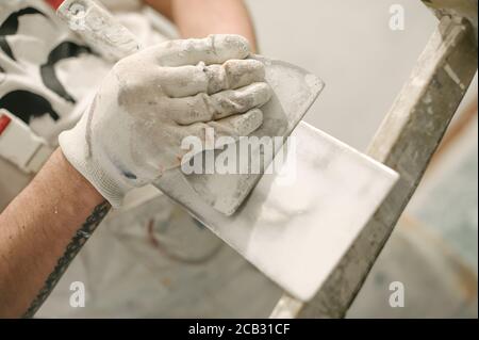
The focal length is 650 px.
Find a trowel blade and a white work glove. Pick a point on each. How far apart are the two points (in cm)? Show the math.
Trowel blade: at (298, 210), depth ~ 59.4 cm
White work glove: at (164, 110), depth ~ 58.1 cm
Offset in the image plane ~ 15.1 cm
Depth offset = 59.4 - 58.1 = 1.3 cm
Distance = sqrt(offset in the image plane**2 + depth offset**2) = sqrt(15.1**2 + 1.3**2) = 15.2 cm
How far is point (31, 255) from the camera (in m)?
0.664
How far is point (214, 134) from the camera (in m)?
0.591
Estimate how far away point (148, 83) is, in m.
0.576
